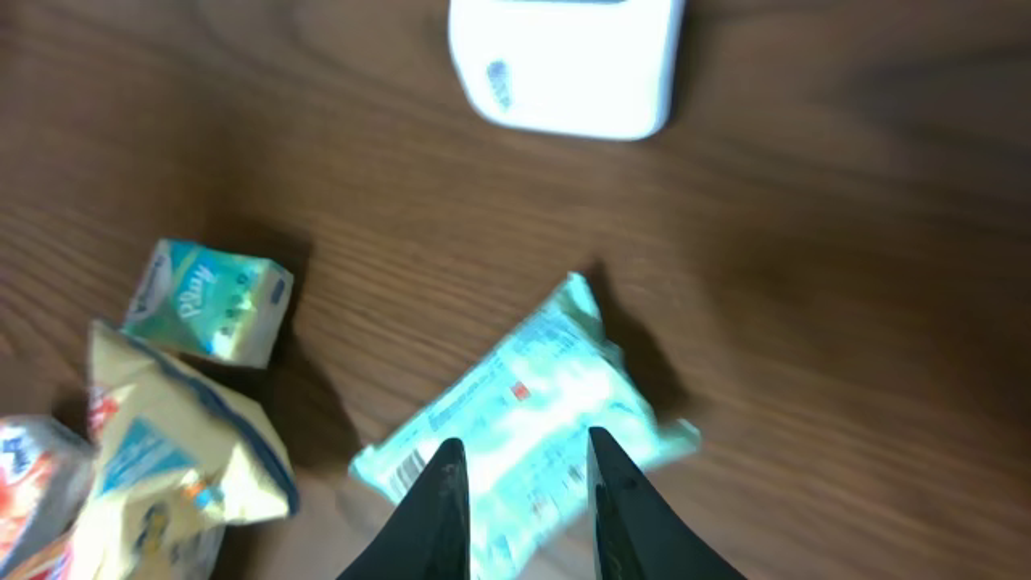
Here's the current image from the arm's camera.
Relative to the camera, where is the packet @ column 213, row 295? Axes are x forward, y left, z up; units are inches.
9.6, 5.5, -0.1
